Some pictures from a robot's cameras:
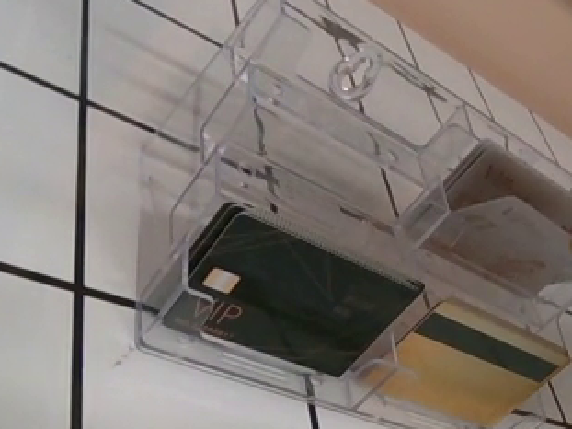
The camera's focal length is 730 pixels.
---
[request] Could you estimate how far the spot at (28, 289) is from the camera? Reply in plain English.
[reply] I'd estimate 23.3 cm.
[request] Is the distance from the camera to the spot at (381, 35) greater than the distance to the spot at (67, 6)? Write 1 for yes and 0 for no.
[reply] 1
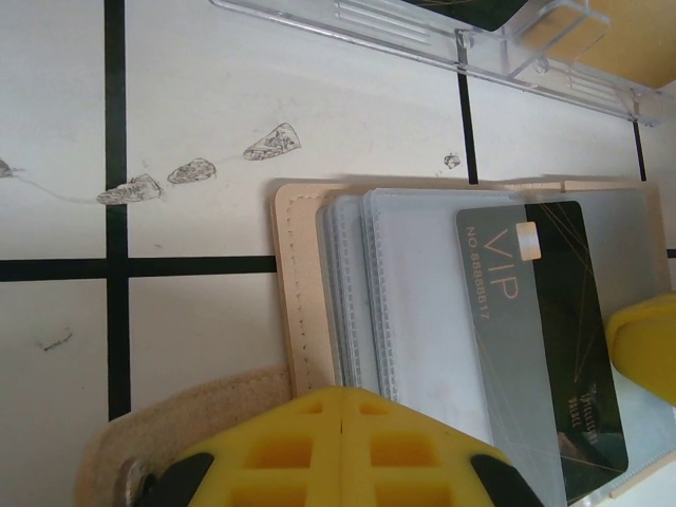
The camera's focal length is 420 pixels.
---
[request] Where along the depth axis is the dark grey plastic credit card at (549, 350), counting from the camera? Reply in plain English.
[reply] It's 12.2 cm away.
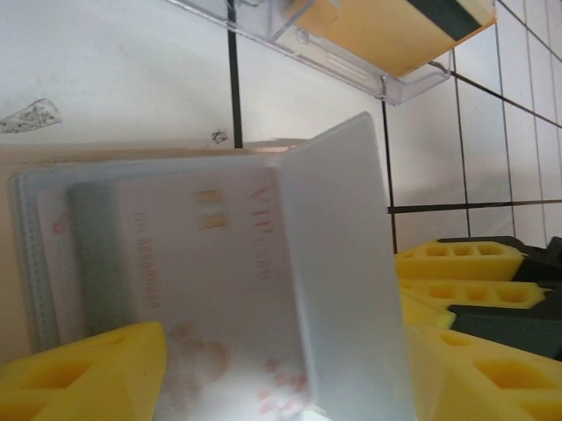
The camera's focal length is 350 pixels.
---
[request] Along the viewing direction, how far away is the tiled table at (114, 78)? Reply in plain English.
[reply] About 10.5 cm.
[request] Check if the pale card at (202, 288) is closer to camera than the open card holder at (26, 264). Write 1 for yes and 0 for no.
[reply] 0
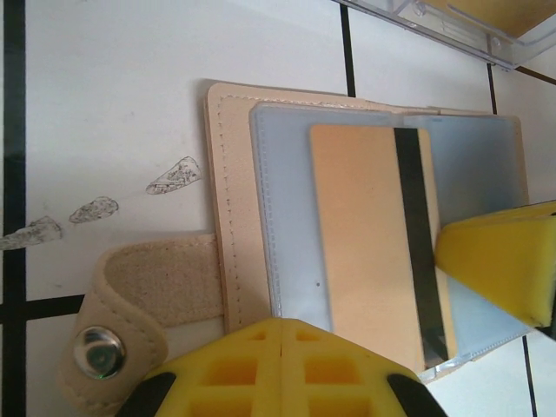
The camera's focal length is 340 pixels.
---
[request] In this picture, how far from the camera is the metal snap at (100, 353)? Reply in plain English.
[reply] Looks like 6.1 cm.
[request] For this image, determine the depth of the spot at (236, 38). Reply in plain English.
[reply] About 10.4 cm from the camera.
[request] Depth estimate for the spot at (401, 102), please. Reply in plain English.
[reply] Its depth is about 13.9 cm.
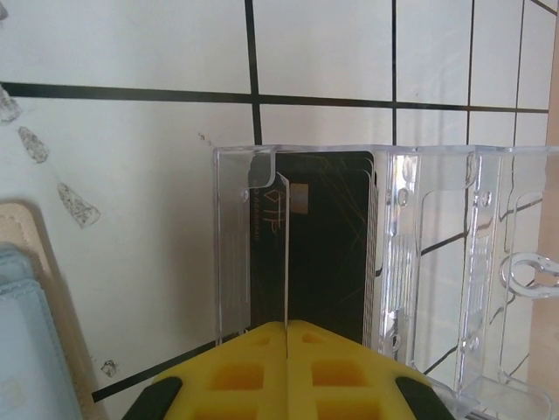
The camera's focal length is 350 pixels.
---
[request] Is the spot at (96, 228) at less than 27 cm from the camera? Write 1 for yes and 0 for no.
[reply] 1
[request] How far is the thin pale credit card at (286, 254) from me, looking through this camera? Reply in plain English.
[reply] Looks like 9.7 cm.
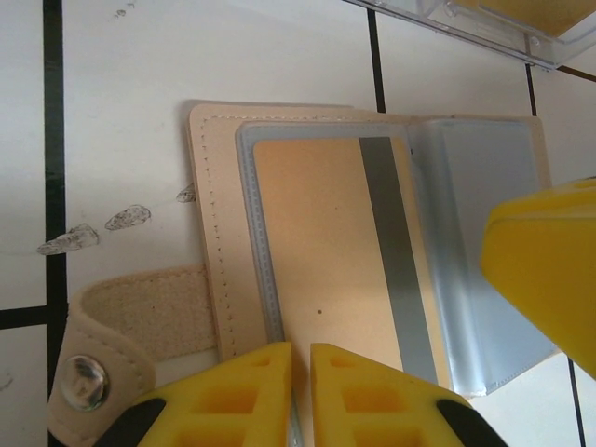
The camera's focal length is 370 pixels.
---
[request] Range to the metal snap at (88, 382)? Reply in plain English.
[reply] About 6.6 cm.
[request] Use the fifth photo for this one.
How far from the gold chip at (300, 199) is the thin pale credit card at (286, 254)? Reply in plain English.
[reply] 1.6 cm or so.
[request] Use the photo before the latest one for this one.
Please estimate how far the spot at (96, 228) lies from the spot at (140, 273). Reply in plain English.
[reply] Looks like 2.2 cm.
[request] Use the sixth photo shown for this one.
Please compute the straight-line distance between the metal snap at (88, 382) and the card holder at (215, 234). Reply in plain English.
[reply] ~4.3 cm
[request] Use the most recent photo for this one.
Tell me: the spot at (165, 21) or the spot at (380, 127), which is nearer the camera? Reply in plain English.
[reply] The spot at (165, 21) is nearer the lens.
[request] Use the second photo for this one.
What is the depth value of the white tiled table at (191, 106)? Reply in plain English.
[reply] Estimated at 9.4 cm.
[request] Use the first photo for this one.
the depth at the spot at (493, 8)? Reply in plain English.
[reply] About 70.5 cm.
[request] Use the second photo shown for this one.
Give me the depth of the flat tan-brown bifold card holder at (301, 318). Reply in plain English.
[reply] 9.6 cm from the camera.
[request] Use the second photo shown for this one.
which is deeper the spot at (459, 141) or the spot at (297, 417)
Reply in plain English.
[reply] I think the spot at (459, 141).
